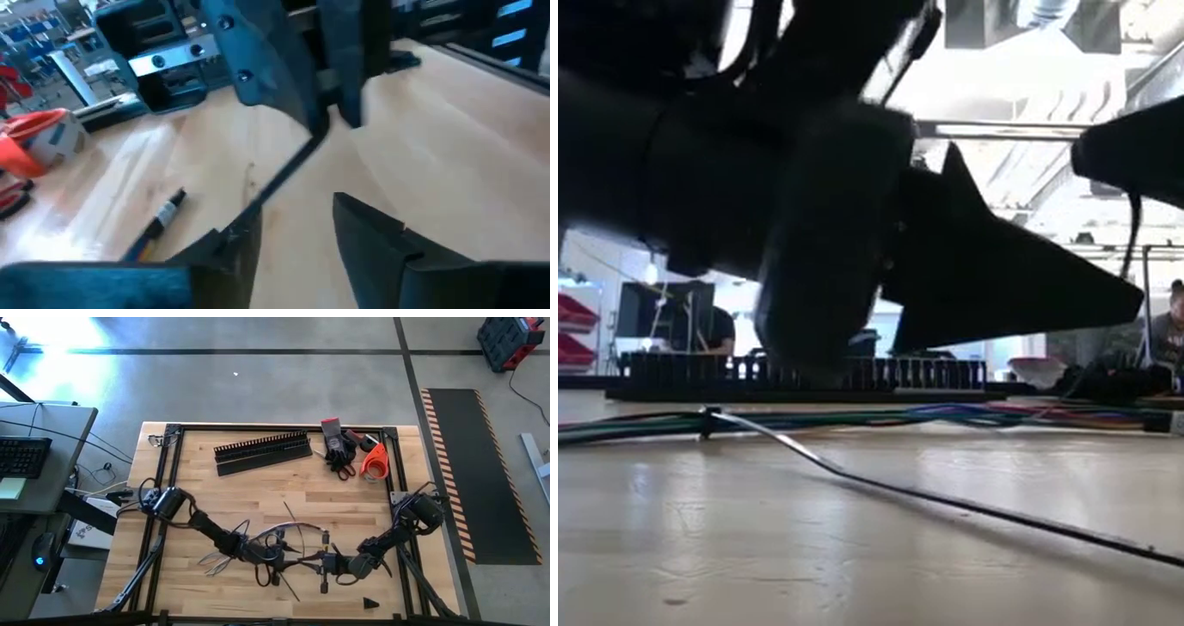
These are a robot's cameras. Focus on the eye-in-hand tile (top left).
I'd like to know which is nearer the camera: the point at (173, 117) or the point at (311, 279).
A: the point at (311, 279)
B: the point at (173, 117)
A: the point at (311, 279)

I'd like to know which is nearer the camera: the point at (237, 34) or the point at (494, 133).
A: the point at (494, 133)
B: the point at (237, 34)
B: the point at (237, 34)

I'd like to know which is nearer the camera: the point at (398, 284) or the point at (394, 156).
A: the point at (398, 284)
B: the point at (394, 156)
A: the point at (398, 284)

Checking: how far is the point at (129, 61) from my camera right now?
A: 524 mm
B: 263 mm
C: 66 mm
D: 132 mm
D: 132 mm

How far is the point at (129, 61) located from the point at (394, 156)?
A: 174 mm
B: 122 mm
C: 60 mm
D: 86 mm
A: 174 mm

